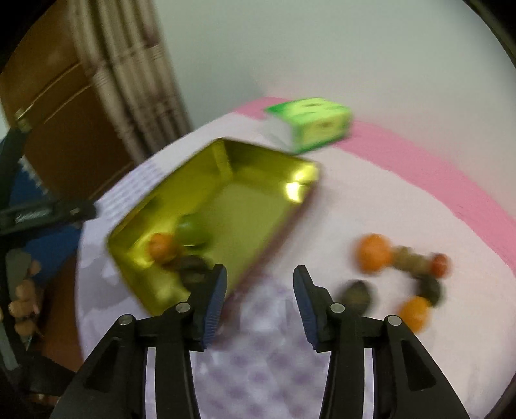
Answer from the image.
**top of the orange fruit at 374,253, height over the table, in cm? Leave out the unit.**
3.2

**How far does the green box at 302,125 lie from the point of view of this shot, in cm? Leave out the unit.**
27.8

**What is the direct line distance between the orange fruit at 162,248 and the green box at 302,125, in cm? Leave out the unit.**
26.1

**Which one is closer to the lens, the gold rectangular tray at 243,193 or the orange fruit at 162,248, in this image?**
orange fruit

